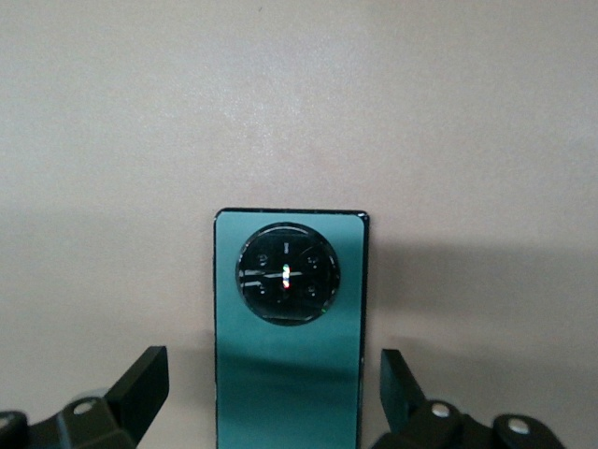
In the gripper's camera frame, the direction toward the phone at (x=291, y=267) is up.
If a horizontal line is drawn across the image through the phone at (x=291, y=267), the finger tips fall below it.
